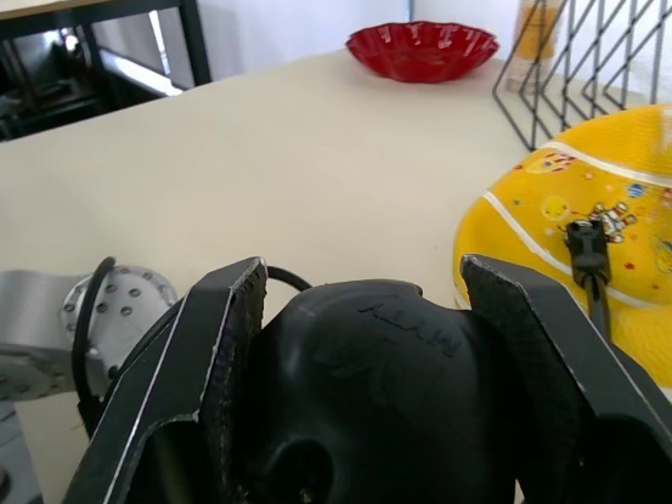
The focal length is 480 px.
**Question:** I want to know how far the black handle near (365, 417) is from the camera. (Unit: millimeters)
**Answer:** ~66 millimeters.

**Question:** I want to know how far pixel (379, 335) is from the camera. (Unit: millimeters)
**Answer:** ~73 millimeters.

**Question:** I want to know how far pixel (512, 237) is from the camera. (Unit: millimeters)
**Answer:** ~244 millimeters.

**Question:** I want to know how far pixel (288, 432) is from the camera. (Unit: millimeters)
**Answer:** ~65 millimeters.

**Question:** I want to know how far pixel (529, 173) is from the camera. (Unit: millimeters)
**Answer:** ~251 millimeters.

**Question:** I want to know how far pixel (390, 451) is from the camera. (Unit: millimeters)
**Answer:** ~64 millimeters.

